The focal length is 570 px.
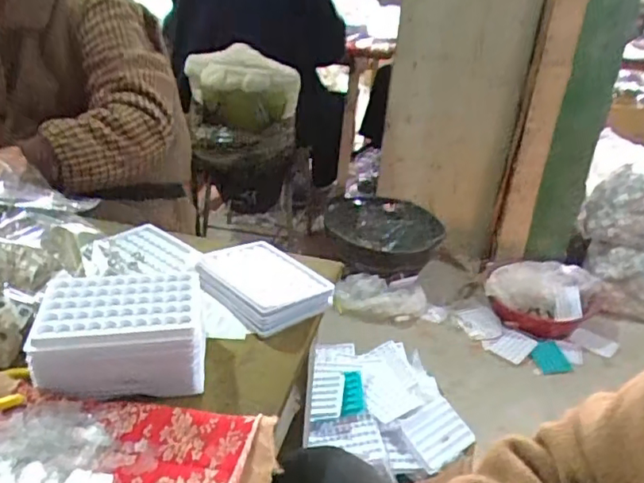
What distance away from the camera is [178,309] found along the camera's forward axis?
472mm

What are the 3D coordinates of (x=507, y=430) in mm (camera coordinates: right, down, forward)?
(504, 511, 1547)

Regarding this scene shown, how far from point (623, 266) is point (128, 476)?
5.670 feet

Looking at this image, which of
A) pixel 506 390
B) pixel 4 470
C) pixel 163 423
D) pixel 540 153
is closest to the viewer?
pixel 4 470

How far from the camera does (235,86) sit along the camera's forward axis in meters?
1.637

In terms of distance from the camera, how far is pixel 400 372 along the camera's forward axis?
105.8cm

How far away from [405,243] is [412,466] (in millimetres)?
1210

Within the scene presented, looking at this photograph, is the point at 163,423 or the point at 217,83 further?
the point at 217,83

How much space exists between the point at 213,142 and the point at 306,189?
0.778 meters

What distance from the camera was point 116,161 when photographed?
78.7 centimetres

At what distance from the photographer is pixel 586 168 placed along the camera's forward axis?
5.957ft

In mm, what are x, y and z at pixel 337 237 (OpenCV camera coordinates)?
(55, -12, 1967)

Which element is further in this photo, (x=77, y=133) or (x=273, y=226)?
(x=273, y=226)

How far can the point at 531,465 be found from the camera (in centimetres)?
31.6

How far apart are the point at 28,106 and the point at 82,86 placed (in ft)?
0.317

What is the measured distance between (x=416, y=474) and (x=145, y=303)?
621 millimetres

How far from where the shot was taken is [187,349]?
450 mm

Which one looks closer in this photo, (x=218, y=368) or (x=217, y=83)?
(x=218, y=368)

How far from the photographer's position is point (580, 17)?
5.001ft

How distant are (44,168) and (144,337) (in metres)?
0.428

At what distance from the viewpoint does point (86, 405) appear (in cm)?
42.9

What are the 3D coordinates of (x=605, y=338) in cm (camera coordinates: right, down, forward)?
(83.5, 28.4, 168.0)

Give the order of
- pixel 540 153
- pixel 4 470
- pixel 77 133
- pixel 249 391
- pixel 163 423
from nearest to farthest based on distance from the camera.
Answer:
pixel 4 470 < pixel 163 423 < pixel 249 391 < pixel 77 133 < pixel 540 153
